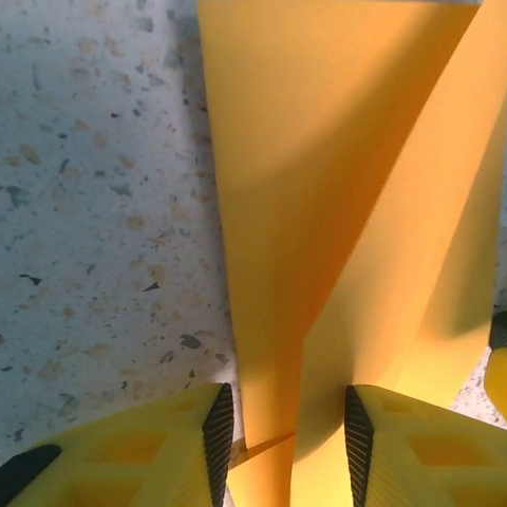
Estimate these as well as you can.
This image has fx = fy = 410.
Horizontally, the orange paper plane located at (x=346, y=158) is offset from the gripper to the right.
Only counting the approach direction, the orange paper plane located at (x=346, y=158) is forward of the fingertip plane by 30 mm.
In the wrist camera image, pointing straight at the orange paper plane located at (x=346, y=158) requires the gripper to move up.
